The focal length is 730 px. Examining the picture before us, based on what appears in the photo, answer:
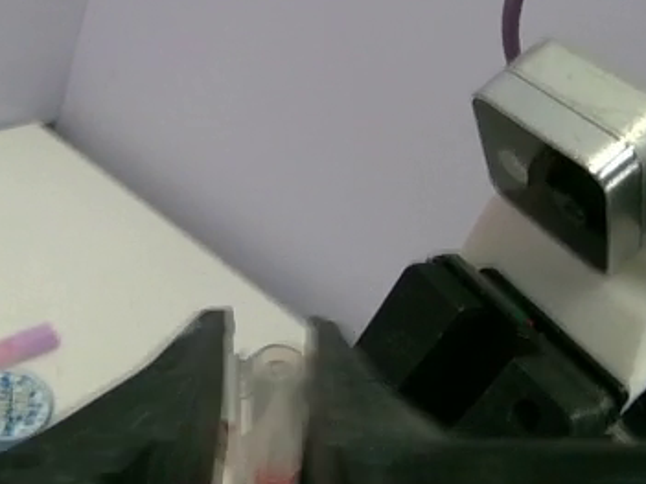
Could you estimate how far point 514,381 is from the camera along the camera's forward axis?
0.156 metres

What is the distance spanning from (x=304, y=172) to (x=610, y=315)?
65.4 cm

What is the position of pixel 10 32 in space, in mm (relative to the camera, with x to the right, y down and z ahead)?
(-351, -235, 796)

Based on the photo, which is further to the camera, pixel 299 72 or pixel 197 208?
pixel 197 208

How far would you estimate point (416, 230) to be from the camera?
769 mm

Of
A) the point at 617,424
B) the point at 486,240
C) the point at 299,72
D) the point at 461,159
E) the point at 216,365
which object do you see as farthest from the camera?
the point at 299,72

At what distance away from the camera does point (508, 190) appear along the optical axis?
17.3cm

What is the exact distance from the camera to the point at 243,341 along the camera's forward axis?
0.725m

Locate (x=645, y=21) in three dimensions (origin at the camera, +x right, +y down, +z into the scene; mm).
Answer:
(268, -184, 612)

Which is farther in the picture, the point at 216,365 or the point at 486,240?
the point at 486,240

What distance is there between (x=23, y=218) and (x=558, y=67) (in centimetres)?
67.0

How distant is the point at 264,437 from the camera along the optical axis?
13.5 centimetres

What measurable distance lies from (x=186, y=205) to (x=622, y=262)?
0.771 meters

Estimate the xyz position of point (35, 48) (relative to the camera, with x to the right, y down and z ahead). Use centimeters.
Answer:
(-34.1, -22.9, 84.5)

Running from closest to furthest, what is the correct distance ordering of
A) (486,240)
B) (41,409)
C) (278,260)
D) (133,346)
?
1. (486,240)
2. (41,409)
3. (133,346)
4. (278,260)

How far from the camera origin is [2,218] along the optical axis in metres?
0.710

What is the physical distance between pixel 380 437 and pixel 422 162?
67.2 centimetres

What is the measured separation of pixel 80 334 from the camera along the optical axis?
2.097 feet

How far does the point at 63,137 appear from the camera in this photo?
95.4 centimetres

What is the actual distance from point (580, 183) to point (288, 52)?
656mm

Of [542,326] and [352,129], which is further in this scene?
[352,129]

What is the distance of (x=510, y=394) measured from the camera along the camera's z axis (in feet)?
0.513

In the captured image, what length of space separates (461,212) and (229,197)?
28.2cm
